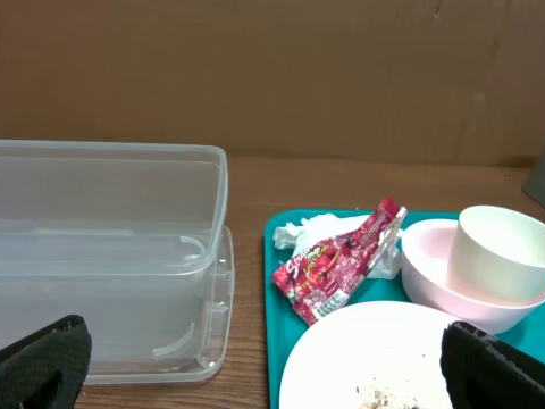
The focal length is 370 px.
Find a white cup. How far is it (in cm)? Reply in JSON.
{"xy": [502, 273], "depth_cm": 26.1}
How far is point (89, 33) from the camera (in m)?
0.53
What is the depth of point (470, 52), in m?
0.54
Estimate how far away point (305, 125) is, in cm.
59.6
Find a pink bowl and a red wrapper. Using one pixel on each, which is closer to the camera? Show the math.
Pink bowl: pixel (427, 239), depth: about 36.2 cm
Red wrapper: pixel (318, 278), depth: about 31.6 cm
Compare the depths: 31.6 < 36.2
Answer: red wrapper
